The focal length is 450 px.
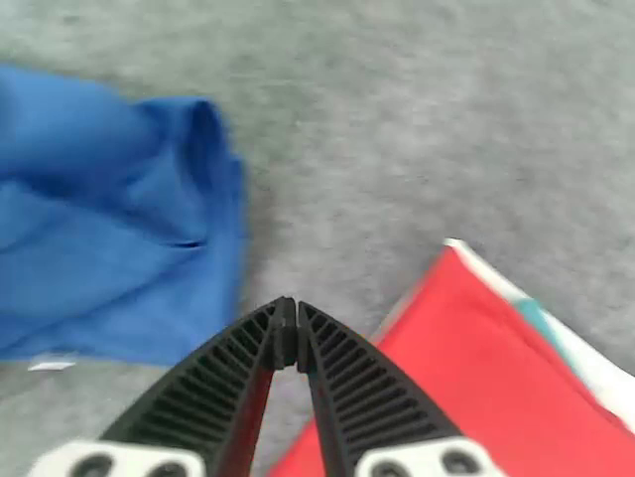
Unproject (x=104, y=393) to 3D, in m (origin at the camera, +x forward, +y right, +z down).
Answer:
(0.229, -0.105, 0.081)

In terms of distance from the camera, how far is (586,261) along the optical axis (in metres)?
0.26

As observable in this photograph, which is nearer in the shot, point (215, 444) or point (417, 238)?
point (215, 444)

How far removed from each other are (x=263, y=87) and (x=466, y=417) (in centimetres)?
19.3

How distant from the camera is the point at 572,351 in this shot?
0.26 m

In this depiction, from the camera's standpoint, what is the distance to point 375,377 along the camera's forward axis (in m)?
0.10

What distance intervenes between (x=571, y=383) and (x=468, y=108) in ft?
0.50

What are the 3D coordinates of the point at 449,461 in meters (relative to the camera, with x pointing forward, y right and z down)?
(0.076, 0.023, 0.038)

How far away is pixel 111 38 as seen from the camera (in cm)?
21.2

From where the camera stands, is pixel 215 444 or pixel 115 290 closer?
pixel 215 444

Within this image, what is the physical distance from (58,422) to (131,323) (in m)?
0.07

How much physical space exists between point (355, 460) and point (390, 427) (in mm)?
11

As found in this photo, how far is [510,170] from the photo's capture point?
248 mm

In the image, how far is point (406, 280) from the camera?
0.807ft

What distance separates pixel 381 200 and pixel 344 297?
0.183ft

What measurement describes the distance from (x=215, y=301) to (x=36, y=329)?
0.08m

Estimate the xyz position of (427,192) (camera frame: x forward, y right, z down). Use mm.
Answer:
(242, 61, -22)

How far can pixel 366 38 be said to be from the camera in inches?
9.02

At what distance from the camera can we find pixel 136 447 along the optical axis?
0.246 ft

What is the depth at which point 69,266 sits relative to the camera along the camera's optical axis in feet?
0.66
